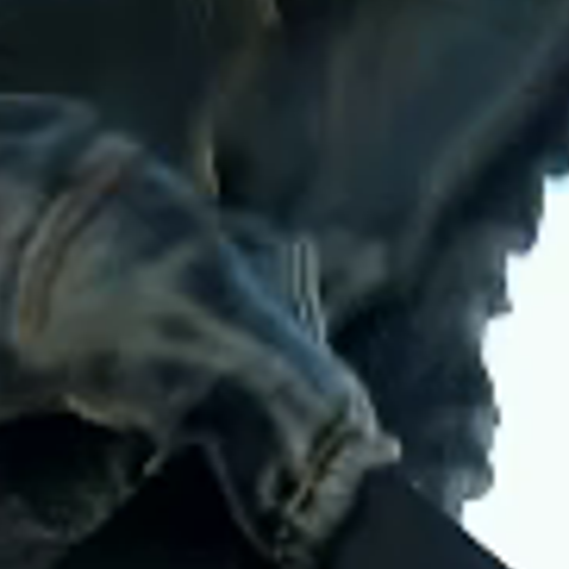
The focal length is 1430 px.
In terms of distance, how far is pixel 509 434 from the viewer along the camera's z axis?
0.411 metres

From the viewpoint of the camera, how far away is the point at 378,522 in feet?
0.431

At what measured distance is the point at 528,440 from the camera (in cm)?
41.0

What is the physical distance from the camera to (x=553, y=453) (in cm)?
40.9

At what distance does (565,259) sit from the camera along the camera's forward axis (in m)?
0.411

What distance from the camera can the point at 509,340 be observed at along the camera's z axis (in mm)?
413
